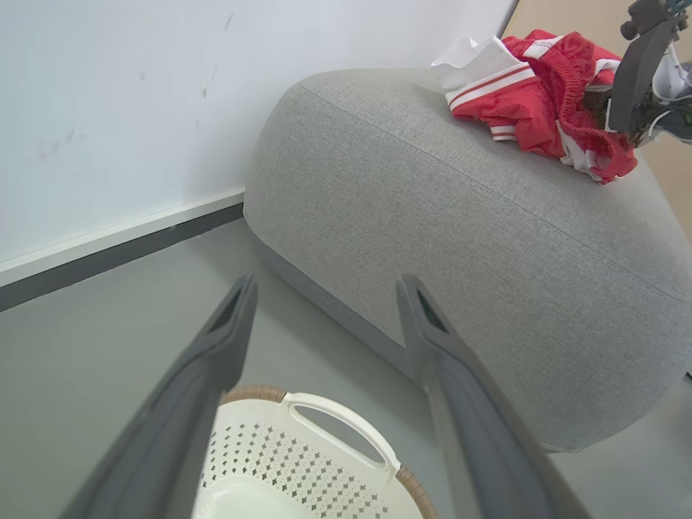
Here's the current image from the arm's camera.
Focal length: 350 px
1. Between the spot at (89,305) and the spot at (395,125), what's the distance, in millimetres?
Looks like 448 mm.
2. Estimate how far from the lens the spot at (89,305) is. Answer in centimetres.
Estimated at 43.6 cm.
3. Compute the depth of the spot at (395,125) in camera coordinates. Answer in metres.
0.391 m.
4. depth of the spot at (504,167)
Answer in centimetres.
Maybe 37.1 cm.
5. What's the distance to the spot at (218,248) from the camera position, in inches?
Around 23.5 in.
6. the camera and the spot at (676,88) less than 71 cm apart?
yep
